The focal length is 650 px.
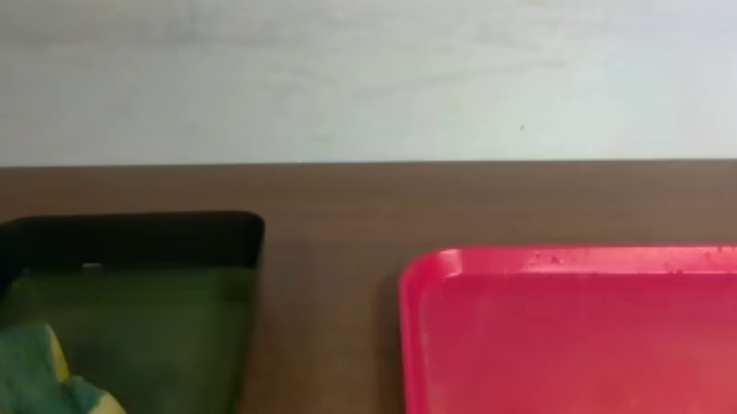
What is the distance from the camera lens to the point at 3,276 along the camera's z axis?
1.415 feet

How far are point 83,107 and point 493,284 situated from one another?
0.41 m

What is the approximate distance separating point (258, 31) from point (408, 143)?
168mm

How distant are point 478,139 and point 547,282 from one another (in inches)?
8.35

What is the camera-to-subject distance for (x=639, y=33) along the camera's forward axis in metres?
0.57

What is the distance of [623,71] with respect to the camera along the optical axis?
0.59 metres

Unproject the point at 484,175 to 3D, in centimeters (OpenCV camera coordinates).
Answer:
(10.5, -2.7, 59.3)

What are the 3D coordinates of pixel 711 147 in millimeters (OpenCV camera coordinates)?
(327, -56, 622)

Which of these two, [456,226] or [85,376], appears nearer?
[85,376]

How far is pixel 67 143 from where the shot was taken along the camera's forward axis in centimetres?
61.3

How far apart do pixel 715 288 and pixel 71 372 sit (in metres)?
0.41

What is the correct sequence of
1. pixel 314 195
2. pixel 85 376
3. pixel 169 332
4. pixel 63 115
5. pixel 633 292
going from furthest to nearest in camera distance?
pixel 63 115, pixel 314 195, pixel 633 292, pixel 169 332, pixel 85 376

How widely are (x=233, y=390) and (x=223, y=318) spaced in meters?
0.07

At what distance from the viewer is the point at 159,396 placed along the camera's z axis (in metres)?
0.34

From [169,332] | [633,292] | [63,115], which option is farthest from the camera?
[63,115]

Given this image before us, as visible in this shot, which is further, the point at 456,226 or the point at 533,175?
the point at 533,175

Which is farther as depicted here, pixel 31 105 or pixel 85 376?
pixel 31 105

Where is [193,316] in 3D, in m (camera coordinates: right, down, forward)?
(-0.109, 0.069, 0.404)

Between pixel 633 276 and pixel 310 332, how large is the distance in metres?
0.22

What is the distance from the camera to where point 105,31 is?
0.57m

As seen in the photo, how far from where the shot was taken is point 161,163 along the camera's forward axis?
62.2 cm

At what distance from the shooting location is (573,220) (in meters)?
0.52

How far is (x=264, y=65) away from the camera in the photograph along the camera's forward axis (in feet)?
1.91
